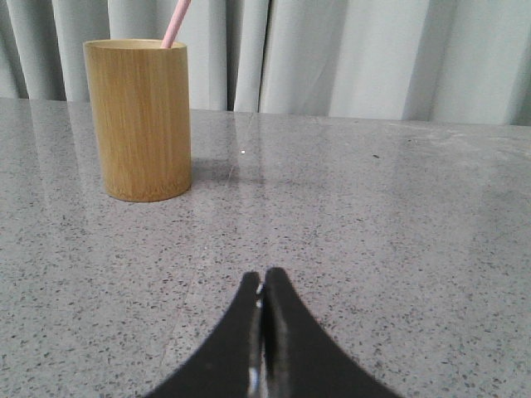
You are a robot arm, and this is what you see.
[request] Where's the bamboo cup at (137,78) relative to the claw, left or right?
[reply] left
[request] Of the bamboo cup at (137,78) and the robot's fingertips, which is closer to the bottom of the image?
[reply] The robot's fingertips
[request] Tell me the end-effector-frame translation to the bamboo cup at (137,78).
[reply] Left by 4.0 inches, up by 1.6 inches and forward by 8.8 inches
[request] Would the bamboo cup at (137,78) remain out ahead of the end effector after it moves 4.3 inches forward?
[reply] Yes
